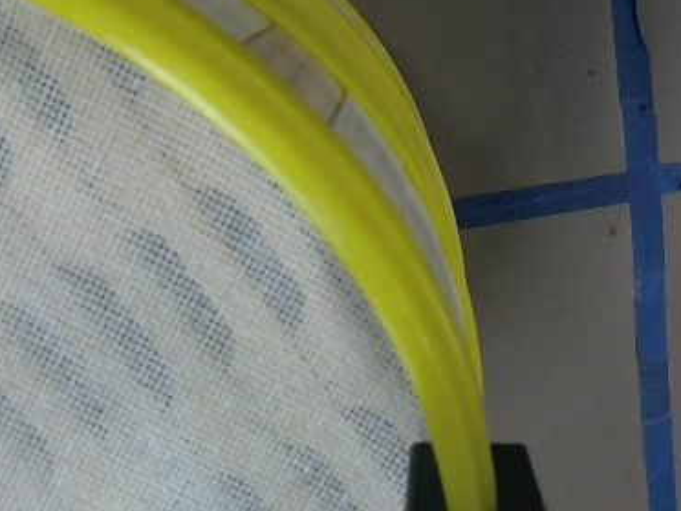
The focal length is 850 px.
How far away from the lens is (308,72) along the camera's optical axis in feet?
0.443

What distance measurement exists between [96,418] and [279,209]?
6.4 centimetres

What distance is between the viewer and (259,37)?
129mm

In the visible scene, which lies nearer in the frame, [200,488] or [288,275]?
[288,275]

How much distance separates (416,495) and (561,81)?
14.5 centimetres

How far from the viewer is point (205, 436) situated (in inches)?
7.22

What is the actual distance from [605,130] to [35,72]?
162mm

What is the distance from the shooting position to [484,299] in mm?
268

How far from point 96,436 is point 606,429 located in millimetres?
172

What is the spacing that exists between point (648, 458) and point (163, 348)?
0.609 ft

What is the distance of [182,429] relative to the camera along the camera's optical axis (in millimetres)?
184

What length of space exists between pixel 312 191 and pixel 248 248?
46 mm

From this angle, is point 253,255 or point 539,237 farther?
point 539,237

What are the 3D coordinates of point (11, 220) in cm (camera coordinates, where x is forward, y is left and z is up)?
(17.0, 6.3, 0.7)

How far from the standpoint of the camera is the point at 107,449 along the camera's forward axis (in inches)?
7.39

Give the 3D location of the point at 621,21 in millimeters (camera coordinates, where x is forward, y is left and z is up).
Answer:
(235, -80, 67)

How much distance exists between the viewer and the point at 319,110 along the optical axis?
126mm

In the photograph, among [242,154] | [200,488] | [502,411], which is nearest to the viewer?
[242,154]

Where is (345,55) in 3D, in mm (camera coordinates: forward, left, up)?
(167, -1, 40)

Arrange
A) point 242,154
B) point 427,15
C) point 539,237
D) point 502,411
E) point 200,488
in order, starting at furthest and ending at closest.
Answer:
point 502,411
point 539,237
point 427,15
point 200,488
point 242,154

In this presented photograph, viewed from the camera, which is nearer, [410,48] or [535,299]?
[410,48]

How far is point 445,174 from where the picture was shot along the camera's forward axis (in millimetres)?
252

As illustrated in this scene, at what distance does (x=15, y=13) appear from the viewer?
0.497ft
